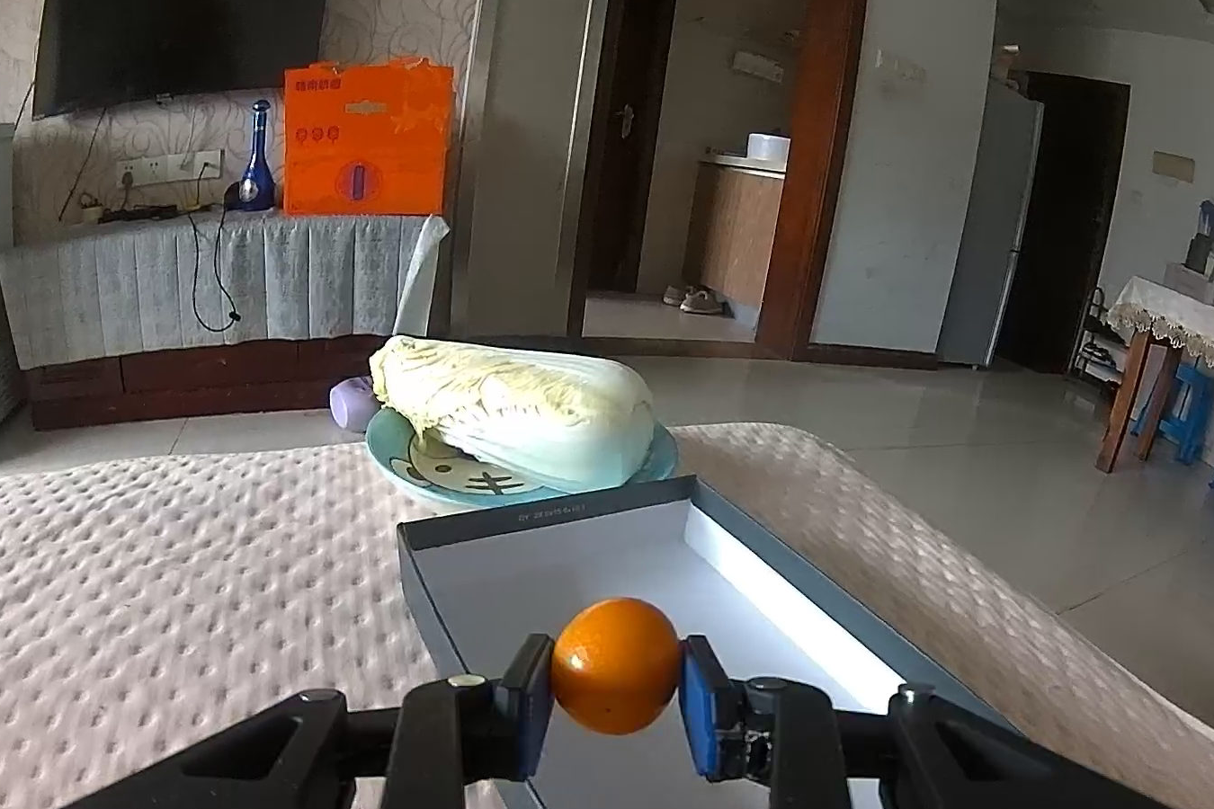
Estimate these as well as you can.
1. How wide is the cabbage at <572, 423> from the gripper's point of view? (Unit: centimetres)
~7.5 cm.
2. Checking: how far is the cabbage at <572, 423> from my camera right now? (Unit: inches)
~15.3 in.
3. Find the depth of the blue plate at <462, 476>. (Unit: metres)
~0.435 m.
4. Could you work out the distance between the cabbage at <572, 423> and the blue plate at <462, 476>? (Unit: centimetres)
~9.3 cm.
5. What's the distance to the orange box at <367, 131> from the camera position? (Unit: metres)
~1.341 m.
